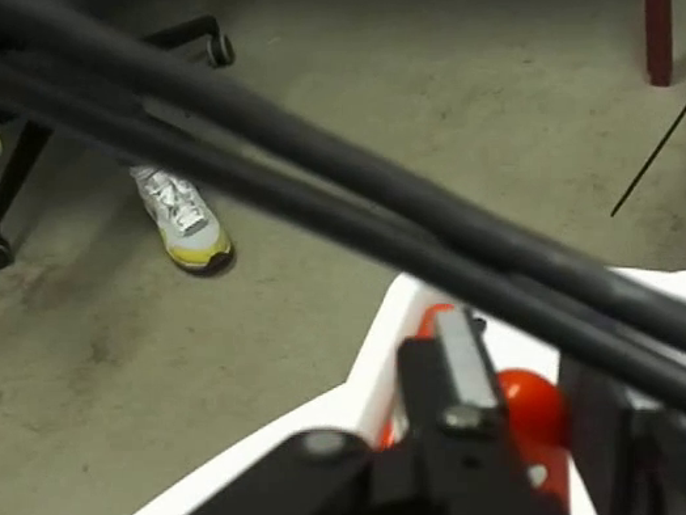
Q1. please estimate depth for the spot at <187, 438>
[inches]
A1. Close to 56.2 inches.

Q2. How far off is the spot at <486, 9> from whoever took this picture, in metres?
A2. 2.048 metres.

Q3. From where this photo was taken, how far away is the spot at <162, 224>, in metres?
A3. It's about 1.676 metres away.

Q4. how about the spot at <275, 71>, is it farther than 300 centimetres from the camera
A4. No

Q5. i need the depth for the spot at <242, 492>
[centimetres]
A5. Somewhere near 11.0 centimetres.

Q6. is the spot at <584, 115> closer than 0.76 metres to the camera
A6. No

